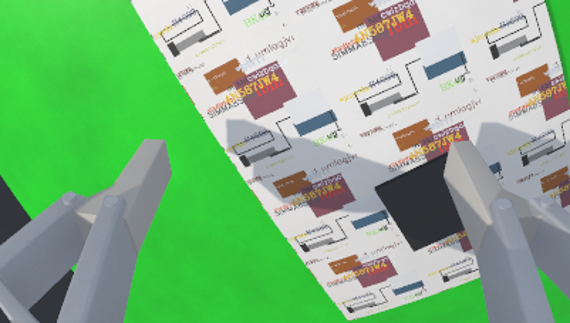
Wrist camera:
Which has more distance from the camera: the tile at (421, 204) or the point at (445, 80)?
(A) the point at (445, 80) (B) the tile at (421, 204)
(B) the tile at (421, 204)
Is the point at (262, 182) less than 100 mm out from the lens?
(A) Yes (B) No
(B) No
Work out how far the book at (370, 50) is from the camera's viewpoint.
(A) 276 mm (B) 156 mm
(B) 156 mm
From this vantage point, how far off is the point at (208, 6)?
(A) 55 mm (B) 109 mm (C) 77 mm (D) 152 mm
(D) 152 mm
